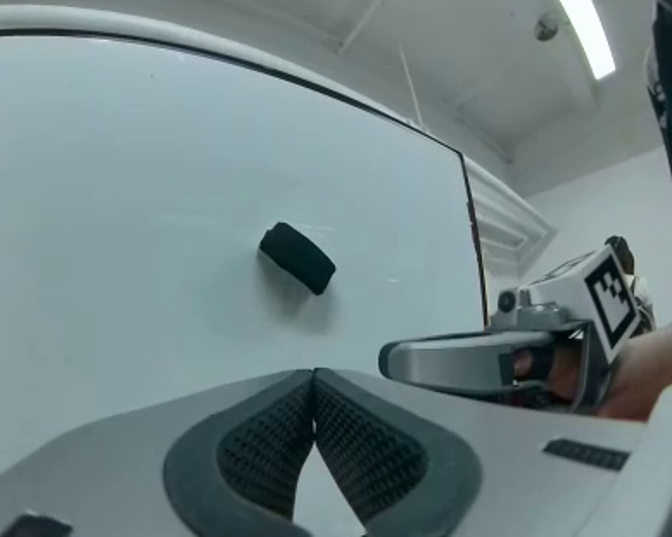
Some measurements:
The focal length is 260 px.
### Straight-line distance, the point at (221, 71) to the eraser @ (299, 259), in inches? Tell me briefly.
About 15.2 inches.

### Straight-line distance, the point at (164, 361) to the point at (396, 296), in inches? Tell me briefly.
About 15.5 inches.

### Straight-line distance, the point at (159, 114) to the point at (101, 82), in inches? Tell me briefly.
About 5.1 inches.

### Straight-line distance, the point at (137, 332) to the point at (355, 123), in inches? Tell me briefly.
About 21.8 inches.

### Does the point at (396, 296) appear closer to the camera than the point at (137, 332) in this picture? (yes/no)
No

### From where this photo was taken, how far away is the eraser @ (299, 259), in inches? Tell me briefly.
Estimated at 13.9 inches.

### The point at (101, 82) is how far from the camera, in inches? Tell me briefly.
Estimated at 10.3 inches.

